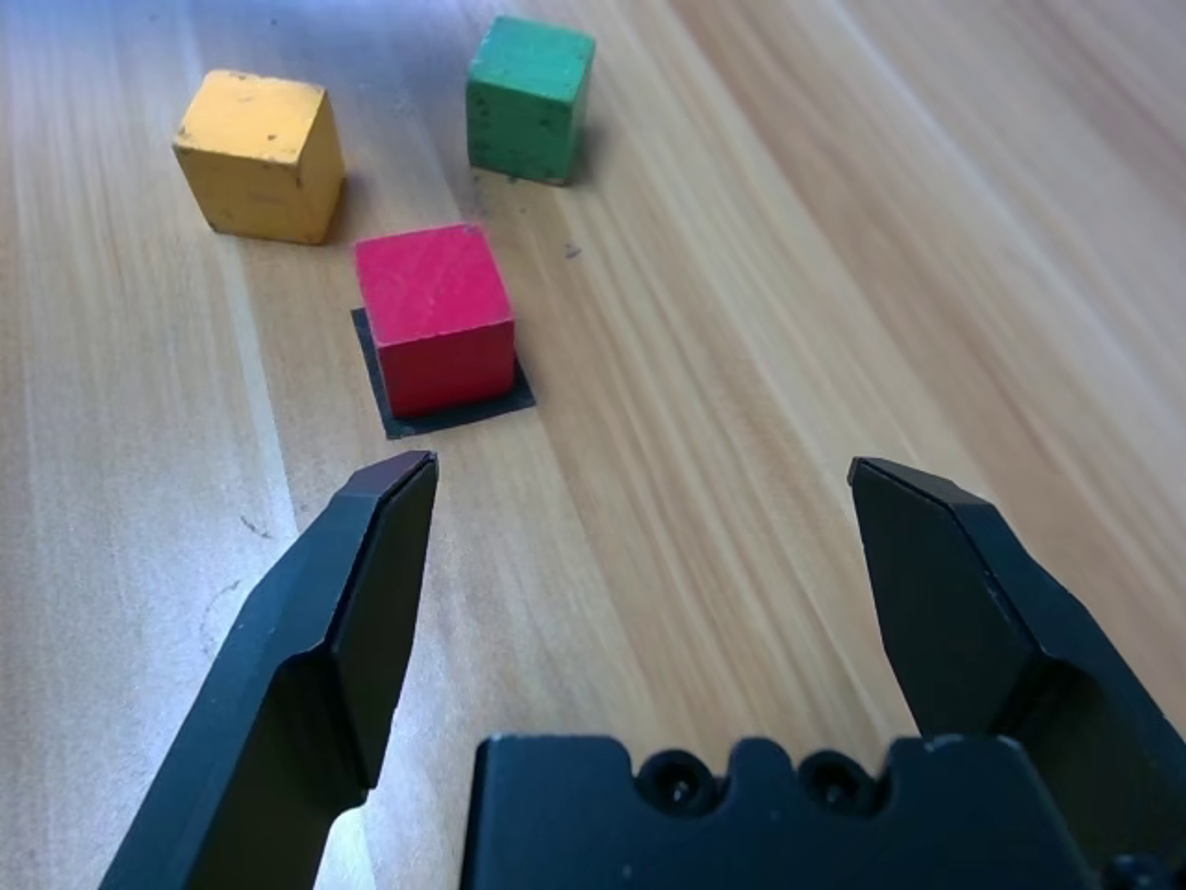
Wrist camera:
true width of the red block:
1.6 inches
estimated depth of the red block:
8.2 inches
